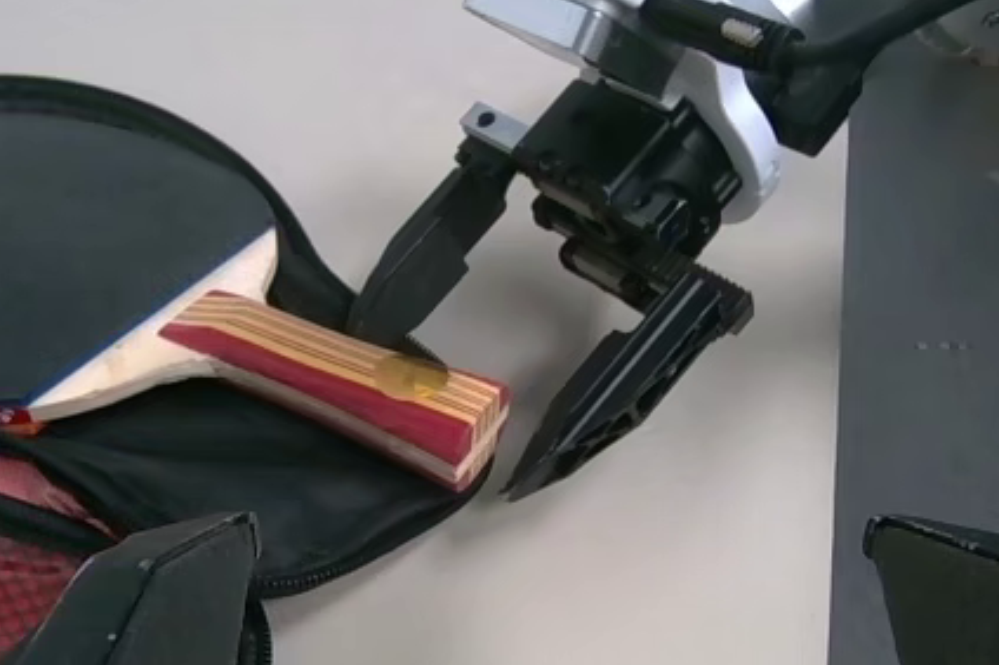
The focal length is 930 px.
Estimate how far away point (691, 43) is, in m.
0.201
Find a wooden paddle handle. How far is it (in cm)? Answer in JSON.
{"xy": [434, 416], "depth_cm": 24.4}
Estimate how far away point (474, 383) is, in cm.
25.5
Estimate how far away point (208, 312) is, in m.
0.269
